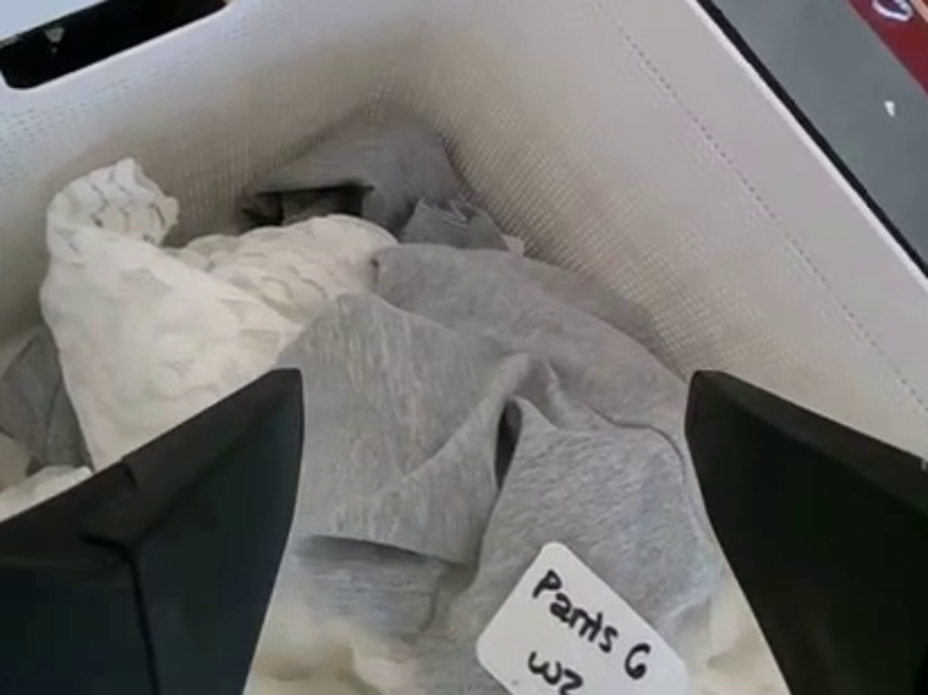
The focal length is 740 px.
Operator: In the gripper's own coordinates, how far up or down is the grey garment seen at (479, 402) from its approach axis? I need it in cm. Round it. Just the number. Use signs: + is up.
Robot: -6
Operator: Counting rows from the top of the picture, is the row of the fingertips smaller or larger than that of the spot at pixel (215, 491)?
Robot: smaller
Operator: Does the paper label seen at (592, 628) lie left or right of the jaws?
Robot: right
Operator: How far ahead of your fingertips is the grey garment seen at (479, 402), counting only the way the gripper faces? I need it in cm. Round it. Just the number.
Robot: 10
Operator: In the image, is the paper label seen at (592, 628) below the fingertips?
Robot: yes
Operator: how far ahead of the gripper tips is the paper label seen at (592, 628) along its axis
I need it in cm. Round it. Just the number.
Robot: 5
